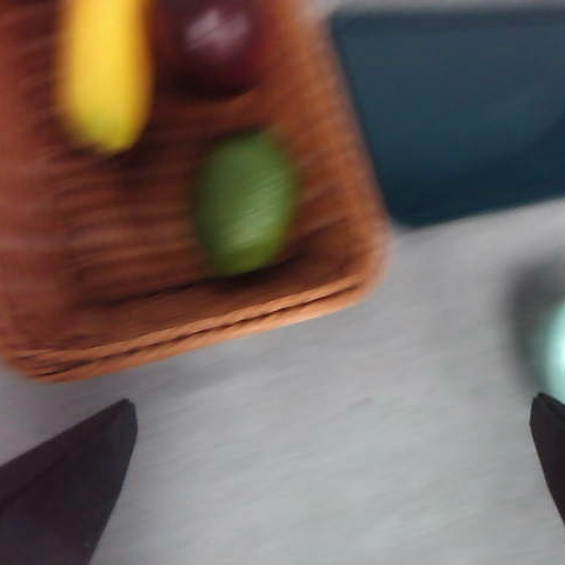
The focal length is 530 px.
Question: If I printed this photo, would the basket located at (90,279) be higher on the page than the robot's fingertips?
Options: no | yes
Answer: yes

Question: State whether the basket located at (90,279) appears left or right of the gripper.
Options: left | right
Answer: left

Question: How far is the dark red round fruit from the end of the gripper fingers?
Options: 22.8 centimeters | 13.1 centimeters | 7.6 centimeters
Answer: 22.8 centimeters

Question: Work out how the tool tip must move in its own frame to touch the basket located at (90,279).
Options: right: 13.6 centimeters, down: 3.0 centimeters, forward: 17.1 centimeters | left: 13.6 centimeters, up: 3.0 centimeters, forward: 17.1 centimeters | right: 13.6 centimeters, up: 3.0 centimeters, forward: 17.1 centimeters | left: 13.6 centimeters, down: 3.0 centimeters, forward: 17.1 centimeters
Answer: left: 13.6 centimeters, down: 3.0 centimeters, forward: 17.1 centimeters

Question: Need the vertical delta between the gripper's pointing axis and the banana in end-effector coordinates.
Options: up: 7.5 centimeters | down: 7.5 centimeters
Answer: up: 7.5 centimeters

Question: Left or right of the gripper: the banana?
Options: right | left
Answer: left

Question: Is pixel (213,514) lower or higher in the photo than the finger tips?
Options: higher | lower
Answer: lower

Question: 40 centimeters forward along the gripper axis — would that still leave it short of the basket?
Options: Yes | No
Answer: No

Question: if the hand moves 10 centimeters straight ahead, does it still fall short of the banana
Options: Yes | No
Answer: Yes

